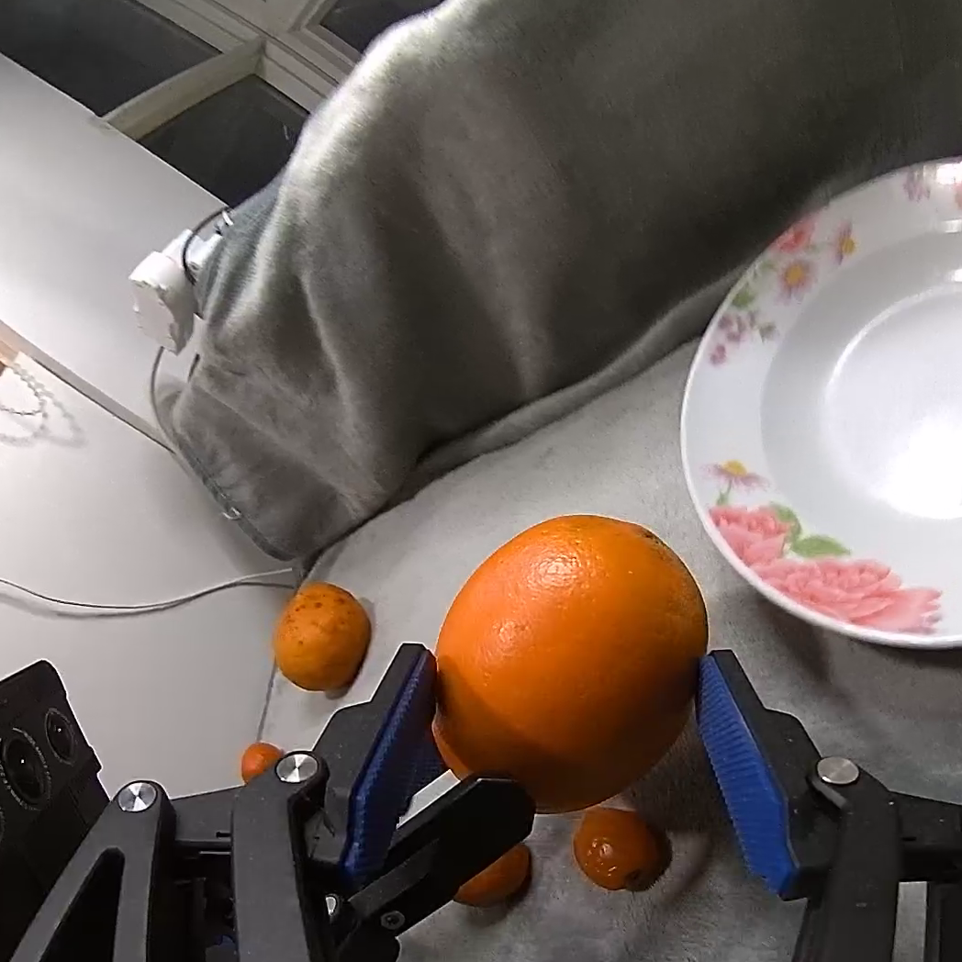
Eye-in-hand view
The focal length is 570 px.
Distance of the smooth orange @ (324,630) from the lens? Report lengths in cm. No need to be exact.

33

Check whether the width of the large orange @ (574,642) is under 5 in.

Yes

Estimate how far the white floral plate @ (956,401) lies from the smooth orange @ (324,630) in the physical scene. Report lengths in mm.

347

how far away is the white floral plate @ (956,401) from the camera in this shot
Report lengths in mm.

140

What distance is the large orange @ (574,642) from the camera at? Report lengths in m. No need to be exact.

0.11

